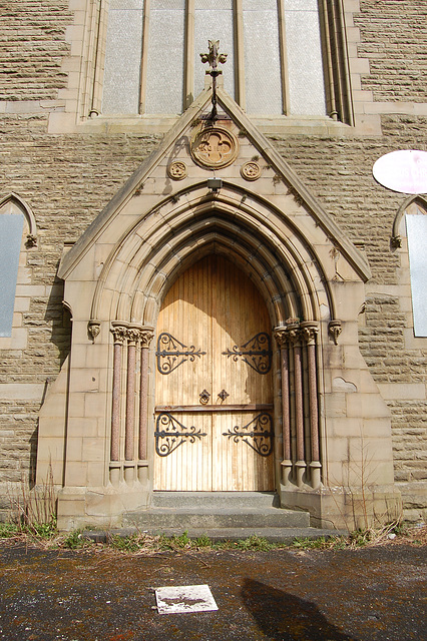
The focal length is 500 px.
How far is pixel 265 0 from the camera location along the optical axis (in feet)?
30.4

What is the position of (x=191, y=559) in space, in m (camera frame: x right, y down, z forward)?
(-0.22, 2.43, 5.05)

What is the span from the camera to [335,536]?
5.70m

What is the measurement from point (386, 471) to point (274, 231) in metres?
3.42

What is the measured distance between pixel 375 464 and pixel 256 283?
119 inches

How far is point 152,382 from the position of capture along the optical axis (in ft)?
23.4

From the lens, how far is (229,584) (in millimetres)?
4277

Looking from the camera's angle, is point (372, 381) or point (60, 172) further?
point (60, 172)

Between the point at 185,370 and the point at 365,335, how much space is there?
273 cm

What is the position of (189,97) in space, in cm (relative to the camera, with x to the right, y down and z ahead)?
(-41, -386, 860)

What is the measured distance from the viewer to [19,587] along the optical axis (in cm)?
424

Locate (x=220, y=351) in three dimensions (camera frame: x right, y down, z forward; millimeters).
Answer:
(98, 461, 7496)

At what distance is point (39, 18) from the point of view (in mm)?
8586

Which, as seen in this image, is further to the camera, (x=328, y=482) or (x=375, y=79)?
(x=375, y=79)

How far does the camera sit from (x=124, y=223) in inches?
266

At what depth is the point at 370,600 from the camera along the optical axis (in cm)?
395

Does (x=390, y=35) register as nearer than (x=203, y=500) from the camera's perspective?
No

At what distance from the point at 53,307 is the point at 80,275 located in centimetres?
107

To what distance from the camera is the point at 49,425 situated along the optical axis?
6281mm

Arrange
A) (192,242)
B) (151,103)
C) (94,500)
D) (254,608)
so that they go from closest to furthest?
(254,608) < (94,500) < (192,242) < (151,103)

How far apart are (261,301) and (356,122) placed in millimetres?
3423

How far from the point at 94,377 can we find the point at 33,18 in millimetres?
6551

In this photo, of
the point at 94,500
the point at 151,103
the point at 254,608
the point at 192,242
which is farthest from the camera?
the point at 151,103
